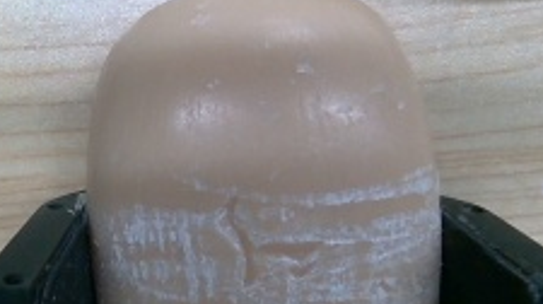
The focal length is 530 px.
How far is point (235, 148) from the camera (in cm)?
6.8
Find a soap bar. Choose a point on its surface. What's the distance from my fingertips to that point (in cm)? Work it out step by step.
Where the fingertips would meet: at (252, 231), depth ≈ 11.2 cm
Soap bar: at (264, 184), depth ≈ 6.7 cm
Ahead = object depth − fingertip depth = 6.7 − 11.2 = -4.5 cm
Right of the fingertips ≈ -0.2 cm
Down from the fingertips ≈ -0.7 cm
Straight-line distance = √(ahead² + right² + down²) = √((-4.5)² + (-0.2)² + (-0.7)²) = 4.6 cm
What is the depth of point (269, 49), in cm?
7.0
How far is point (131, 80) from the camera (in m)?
0.074
